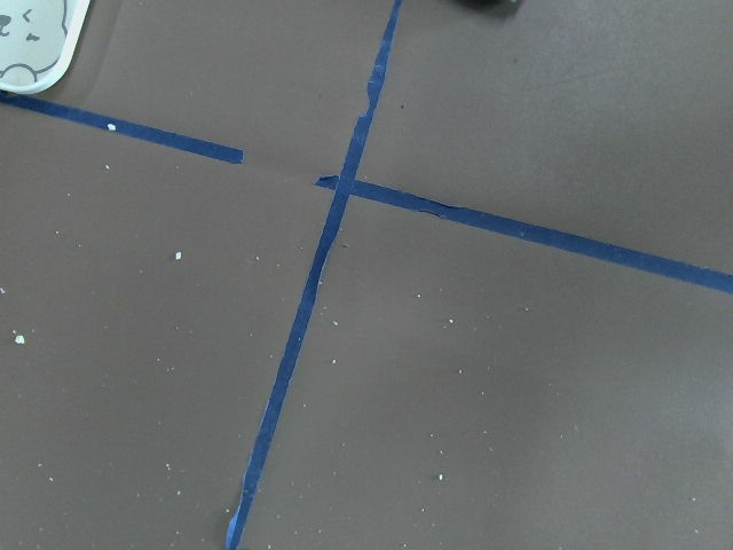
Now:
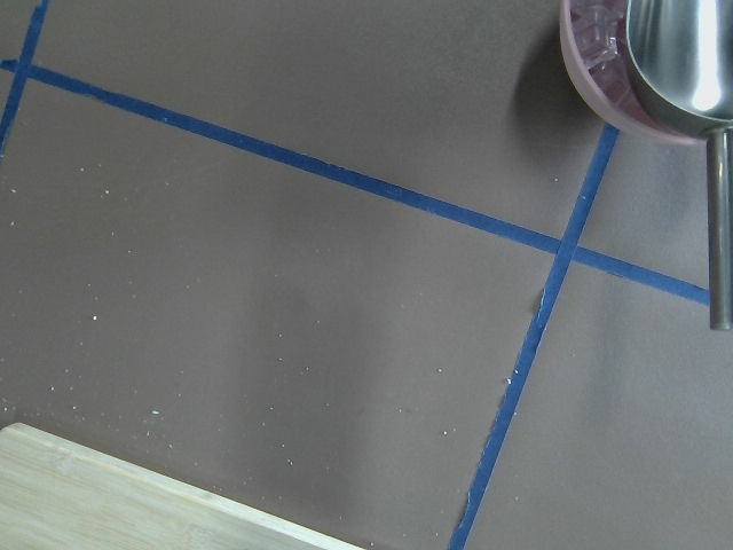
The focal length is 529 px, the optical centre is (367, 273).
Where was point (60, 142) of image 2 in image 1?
[390, 266]
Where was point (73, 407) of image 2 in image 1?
out of view
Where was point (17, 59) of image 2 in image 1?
[338, 174]
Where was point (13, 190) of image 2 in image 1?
[333, 323]
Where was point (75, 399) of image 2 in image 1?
out of view
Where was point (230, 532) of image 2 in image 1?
out of view
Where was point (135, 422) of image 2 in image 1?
out of view
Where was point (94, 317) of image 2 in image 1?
[438, 478]
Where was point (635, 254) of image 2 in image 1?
out of view
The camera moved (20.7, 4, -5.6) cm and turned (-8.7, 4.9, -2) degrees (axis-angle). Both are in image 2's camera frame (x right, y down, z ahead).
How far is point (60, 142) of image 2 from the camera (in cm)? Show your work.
Same point in image 1: (390, 266)
Lens distortion: small
Corrected for the turn = (390, 266) rotated by (8.7, -4.9, 2) degrees = (346, 185)
Parallax in x = 346 - 60 = 286 px
Pixels from centre = 346 - 367 = -21 px
Depth = (focal length * move right - pixels from centre * move ahead) / parallax = (529 * 20.7 - (-21) * (-5.6)) / 286 = (10950.3 - 117.6) / 286 = 10832.7 / 286 = 37.9 cm
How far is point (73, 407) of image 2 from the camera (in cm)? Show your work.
Same point in image 1: out of view, so can't triangulate
Estimated depth: about 38.4 cm
